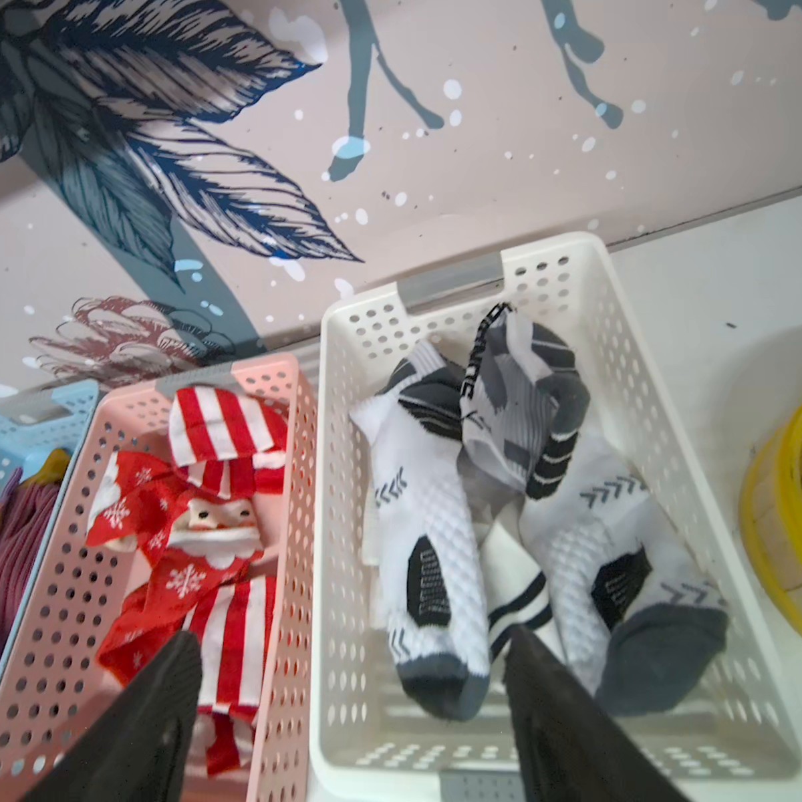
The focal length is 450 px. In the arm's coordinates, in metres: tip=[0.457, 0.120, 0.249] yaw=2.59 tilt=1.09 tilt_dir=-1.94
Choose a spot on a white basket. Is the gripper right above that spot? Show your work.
White basket: pixel (384, 750)
Going straight down, the gripper lands at: (462, 696)
Gap right in the picture ~ -0.047 m
Gap up in the picture ~ -0.022 m
Picture right, in the arm's axes = (cos(yaw), sin(yaw)) = (cos(2.59), sin(2.59)) = (-0.852, 0.524)
Picture up, in the arm's axes = (-sin(yaw), cos(yaw)) = (-0.524, -0.852)
Move = gap right * picture right + gap up * picture up = -0.047 * (-0.852, 0.524) + (-0.022) * (-0.524, -0.852) = (0.052, -0.006) m
Target = tip + move = (0.457, 0.120) + (0.052, -0.006) = (0.509, 0.114) m
Length of the move = sqrt(0.052**2 + (-0.006)**2) = 0.052 m
Lined up (within 0.02 m)? 0.052 >= 0.02, so no
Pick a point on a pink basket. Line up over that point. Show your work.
Pink basket: pixel (55, 694)
Going straight down, the gripper lands at: (462, 696)
Gap right in the picture ~ -0.306 m
Gap up in the picture ~ 0.004 m
Picture right, in the arm's axes = (cos(yaw), sin(yaw)) = (cos(2.59), sin(2.59)) = (-0.852, 0.524)
Picture up, in the arm's axes = (-sin(yaw), cos(yaw)) = (-0.524, -0.852)
Move = gap right * picture right + gap up * picture up = -0.306 * (-0.852, 0.524) + 0.004 * (-0.524, -0.852) = (0.259, -0.164) m
Target = tip + move = (0.457, 0.120) + (0.259, -0.164) = (0.716, -0.044) m
Length of the move = sqrt(0.259**2 + (-0.164)**2) = 0.307 m
Lined up before moving (within 0.02 m)? 0.307 >= 0.02, so no
